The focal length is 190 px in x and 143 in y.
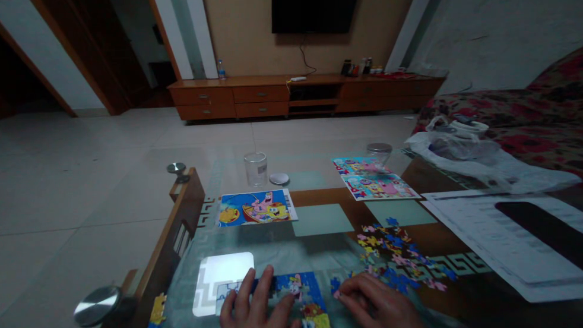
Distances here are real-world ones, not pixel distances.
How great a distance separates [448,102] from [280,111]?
3.636ft

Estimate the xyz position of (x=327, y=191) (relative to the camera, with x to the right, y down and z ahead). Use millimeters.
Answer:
(178, 179, 1016)

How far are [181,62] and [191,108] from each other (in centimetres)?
56.2

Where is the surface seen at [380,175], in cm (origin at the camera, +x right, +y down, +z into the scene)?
(24.3, 3.6, 55.9)

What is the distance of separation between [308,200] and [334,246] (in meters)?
0.434

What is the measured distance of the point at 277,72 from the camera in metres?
1.624

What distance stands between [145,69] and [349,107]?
272.6 centimetres

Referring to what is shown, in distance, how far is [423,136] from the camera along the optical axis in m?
0.664

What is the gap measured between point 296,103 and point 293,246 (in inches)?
58.50

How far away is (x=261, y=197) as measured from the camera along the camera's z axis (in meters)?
0.460

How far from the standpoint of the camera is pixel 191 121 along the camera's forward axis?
1.552m

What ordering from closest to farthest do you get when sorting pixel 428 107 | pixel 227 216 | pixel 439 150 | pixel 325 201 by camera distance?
pixel 227 216 → pixel 439 150 → pixel 325 201 → pixel 428 107

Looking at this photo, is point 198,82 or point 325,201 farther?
point 198,82

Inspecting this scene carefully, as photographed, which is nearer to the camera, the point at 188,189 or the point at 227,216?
the point at 227,216

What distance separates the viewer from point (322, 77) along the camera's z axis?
1601 millimetres

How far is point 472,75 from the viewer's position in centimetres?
152.6

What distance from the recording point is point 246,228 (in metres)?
0.498

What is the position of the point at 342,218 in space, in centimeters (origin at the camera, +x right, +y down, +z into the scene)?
(10.6, 15.0, 44.0)

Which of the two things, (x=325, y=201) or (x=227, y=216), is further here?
(x=325, y=201)

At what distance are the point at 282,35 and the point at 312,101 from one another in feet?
2.622

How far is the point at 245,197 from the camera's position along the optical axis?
45.4 cm

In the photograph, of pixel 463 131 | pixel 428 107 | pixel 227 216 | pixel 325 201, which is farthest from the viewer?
pixel 428 107

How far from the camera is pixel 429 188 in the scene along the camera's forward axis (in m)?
0.706
